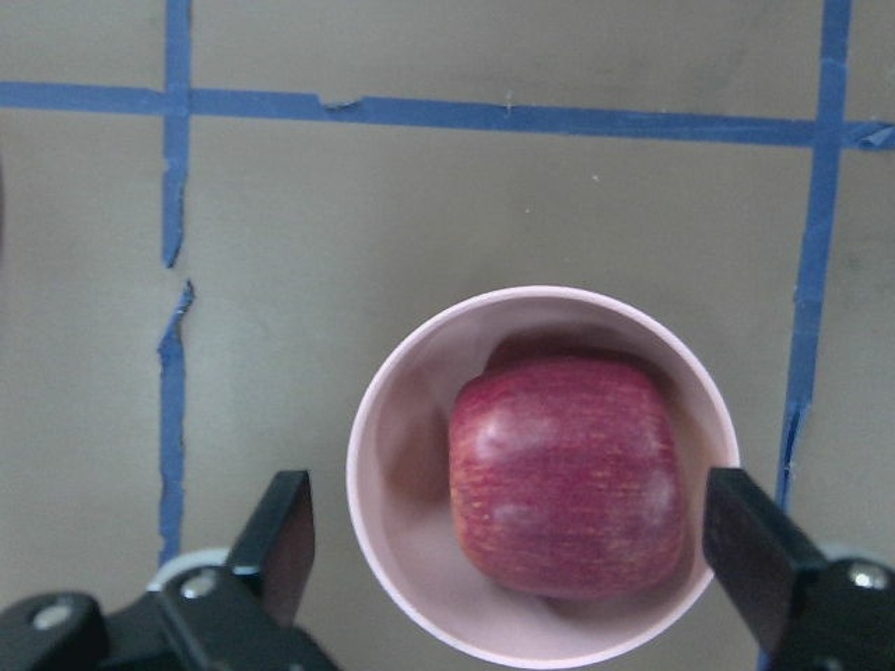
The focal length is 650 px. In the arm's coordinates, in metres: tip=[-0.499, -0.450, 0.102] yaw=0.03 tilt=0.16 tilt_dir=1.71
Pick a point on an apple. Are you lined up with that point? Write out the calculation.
Apple: pixel (569, 506)
Spot straight below the gripper: (503, 462)
Offset right in the picture ≈ 0.020 m
Offset up in the picture ≈ -0.013 m
Picture right, in the arm's axes = (cos(yaw), sin(yaw)) = (cos(0.03), sin(0.03)) = (1.000, 0.030)
Picture up, in the arm's axes = (-sin(yaw), cos(yaw)) = (-0.030, 1.000)
Move = offset right · picture right + offset up · picture up = 0.020 · (1.000, 0.030) + (-0.013) · (-0.030, 1.000) = (0.020, -0.012) m
Goal = tip + move = (-0.499, -0.450) + (0.020, -0.012) = (-0.479, -0.462) m
Length of the move = √(0.020² + (-0.012)²) = 0.023 m
Lined up (within 0.02 m)? 0.023 ≥ 0.02, so no
